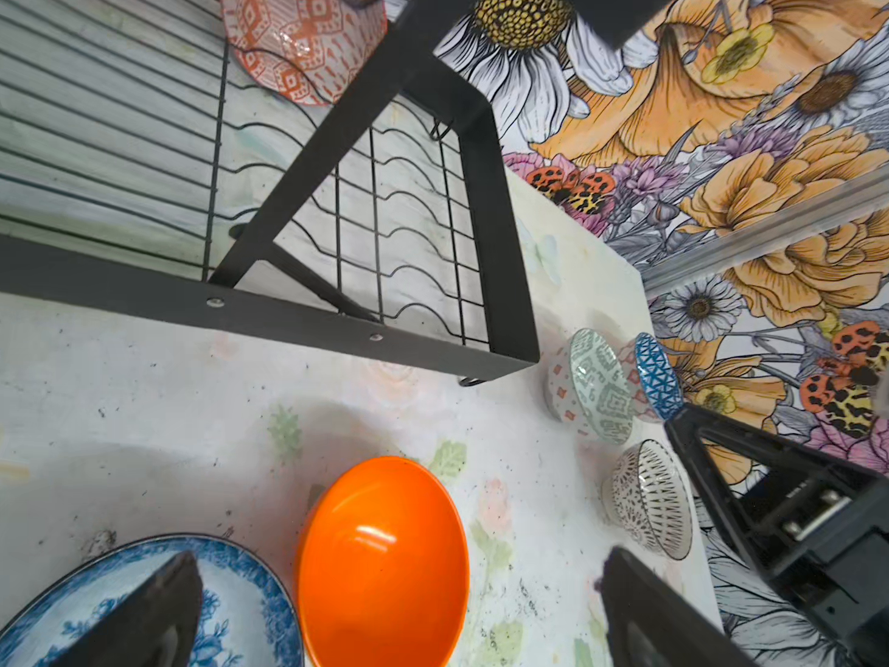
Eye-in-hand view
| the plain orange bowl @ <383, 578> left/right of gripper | Left |
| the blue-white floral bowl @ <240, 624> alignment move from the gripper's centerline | Left by 8.0 cm and down by 11.5 cm |
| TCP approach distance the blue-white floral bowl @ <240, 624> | 5.8 cm |
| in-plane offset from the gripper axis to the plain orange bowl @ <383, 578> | Left by 1.4 cm and down by 15.5 cm |
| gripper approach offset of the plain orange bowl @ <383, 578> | 10.8 cm |
